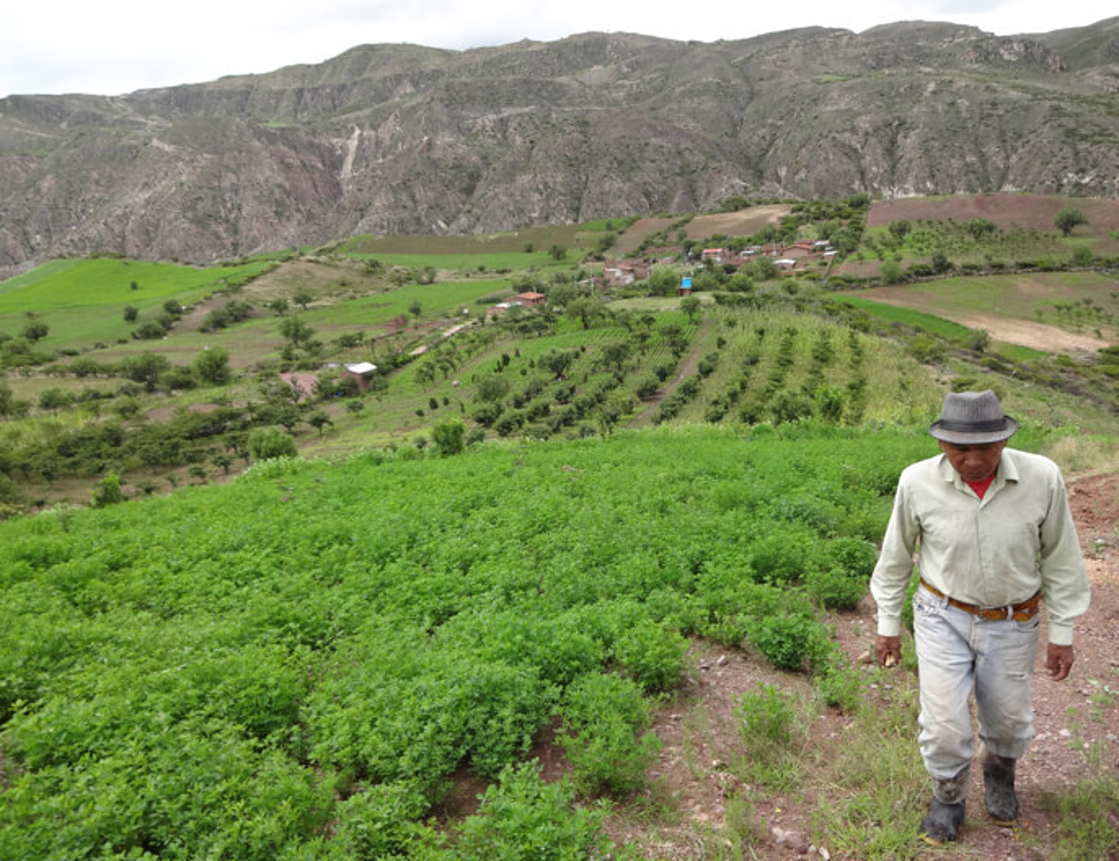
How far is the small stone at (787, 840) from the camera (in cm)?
428.5
